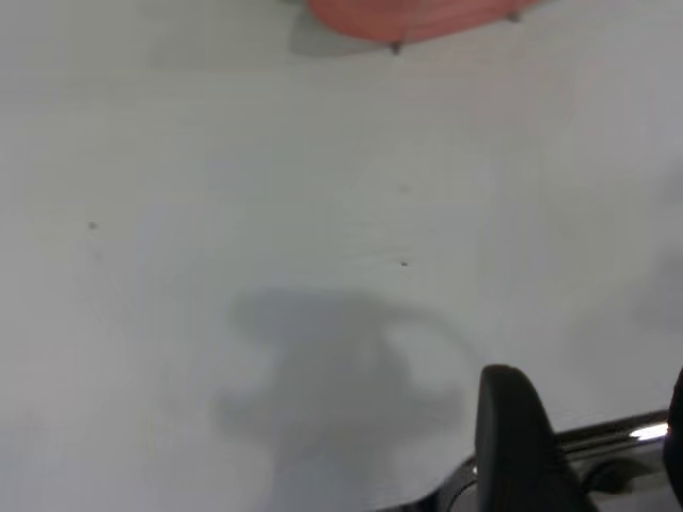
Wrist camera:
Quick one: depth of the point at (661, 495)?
450 millimeters.

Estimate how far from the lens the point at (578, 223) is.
451 millimeters.

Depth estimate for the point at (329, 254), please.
449 millimeters.

